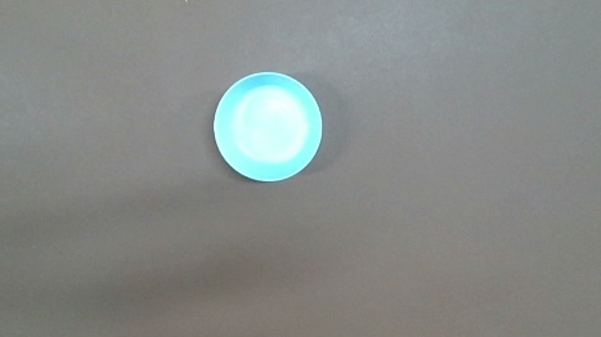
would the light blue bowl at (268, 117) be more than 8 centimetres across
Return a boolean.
True

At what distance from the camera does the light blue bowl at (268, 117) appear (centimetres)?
57.8

